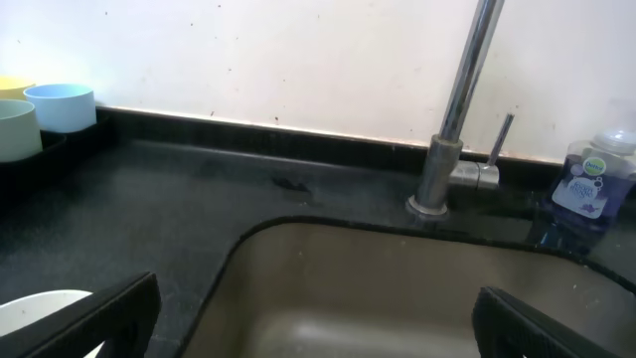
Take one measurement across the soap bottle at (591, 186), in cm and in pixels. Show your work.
True span ≈ 12.8 cm
Opposite edges: (574, 226), (617, 130)
Span in the image = √((617 - 574)² + (226 - 130)²) = 105 px
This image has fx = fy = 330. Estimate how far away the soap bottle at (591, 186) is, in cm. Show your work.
Distance from the camera = focal length × true span / span in the image = 330 × 12.8 / 105 = 40.2 cm
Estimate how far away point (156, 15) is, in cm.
44.4
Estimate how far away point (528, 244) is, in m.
0.380
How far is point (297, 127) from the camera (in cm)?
49.9
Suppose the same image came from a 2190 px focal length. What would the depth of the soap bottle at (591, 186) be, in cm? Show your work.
Distance from the camera = focal length × true span / span in the image = 2190 × 12.8 / 105 = 267.0 cm
